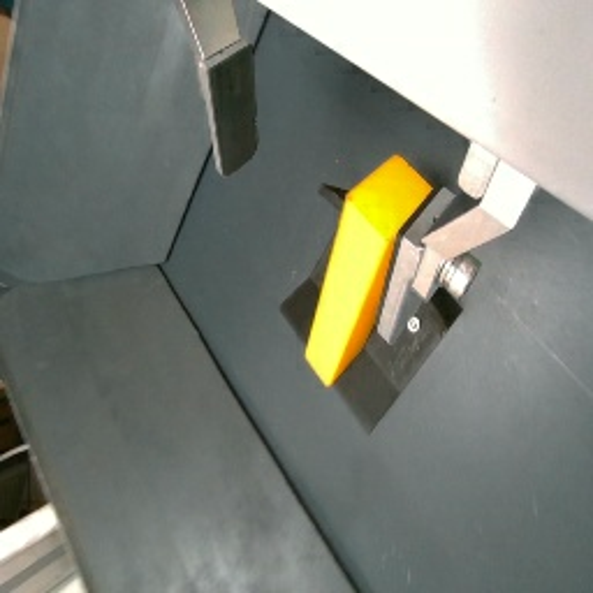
how far past pixel (385, 184) is pixel (445, 299), depth-wise
[A] 1.7 inches
[B] 4.3 inches
[C] 2.7 inches

[C] 2.7 inches

In this picture, how far from the camera is pixel (376, 429)?
[A] 7.2 inches
[B] 25.6 inches
[C] 13.6 inches
[D] 48.4 inches

[C] 13.6 inches

Estimate depth: pixel (225, 503).
[A] 6.6 inches
[B] 15.3 inches
[C] 10.0 inches
[D] 23.2 inches

[B] 15.3 inches

Find the depth of pixel (103, 545).
[A] 14.7 inches
[B] 28.3 inches

[A] 14.7 inches

Find the real distance, not the image one, between pixel (429, 561) and pixel (103, 545).
[A] 12.8 inches
[B] 18.3 inches

[A] 12.8 inches

What is the depth value of pixel (429, 561)?
[A] 6.0 inches
[B] 12.9 inches
[C] 8.8 inches

[B] 12.9 inches

